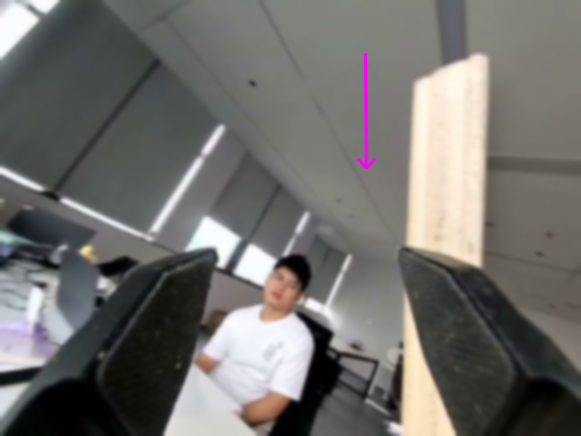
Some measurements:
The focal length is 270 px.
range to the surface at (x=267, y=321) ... 1199 mm
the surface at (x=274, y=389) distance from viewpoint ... 1091 mm
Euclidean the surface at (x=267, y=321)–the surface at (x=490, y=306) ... 1207 mm
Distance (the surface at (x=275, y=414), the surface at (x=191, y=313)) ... 1188 mm
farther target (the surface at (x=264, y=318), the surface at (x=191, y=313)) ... the surface at (x=264, y=318)
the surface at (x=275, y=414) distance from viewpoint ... 1065 mm
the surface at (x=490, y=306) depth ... 60 mm
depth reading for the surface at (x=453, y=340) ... 67 mm
